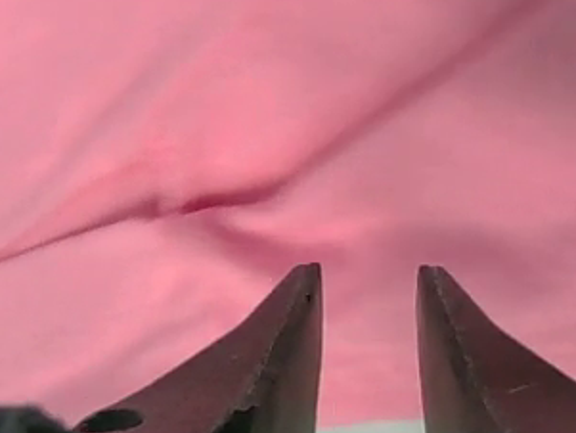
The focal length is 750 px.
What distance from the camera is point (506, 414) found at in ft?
0.235

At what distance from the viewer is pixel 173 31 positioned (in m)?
0.252

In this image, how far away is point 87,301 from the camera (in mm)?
354

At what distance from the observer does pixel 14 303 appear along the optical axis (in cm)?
39.4

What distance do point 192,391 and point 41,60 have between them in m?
0.236

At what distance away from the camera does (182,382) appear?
9.0 centimetres

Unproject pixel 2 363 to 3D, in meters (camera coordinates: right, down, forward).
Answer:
(-0.156, 0.081, 0.429)

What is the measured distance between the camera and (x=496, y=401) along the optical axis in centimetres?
7.6

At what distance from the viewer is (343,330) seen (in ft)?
0.865

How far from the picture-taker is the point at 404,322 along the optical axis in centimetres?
24.9

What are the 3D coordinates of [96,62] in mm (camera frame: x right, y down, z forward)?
(-68, -55, 277)

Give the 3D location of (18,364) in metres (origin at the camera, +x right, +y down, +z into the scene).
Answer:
(-0.144, 0.080, 0.420)

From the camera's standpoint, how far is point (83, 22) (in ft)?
0.894
